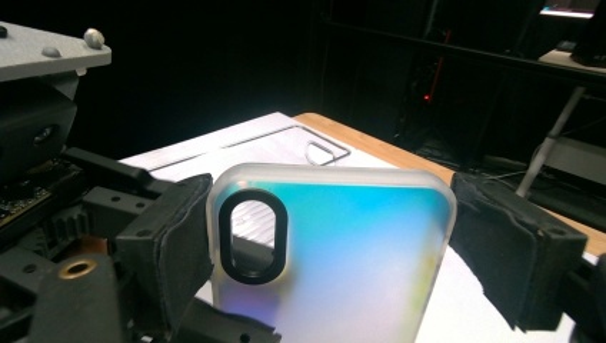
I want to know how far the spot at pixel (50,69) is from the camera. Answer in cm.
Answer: 10.9cm
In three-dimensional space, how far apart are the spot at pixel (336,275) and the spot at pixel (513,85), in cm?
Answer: 183.7cm
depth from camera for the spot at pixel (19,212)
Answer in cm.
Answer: 10.8cm
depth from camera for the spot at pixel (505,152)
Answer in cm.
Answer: 165.5cm
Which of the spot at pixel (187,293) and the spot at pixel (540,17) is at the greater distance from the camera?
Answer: The spot at pixel (540,17)
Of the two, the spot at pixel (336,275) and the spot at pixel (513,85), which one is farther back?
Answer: The spot at pixel (513,85)
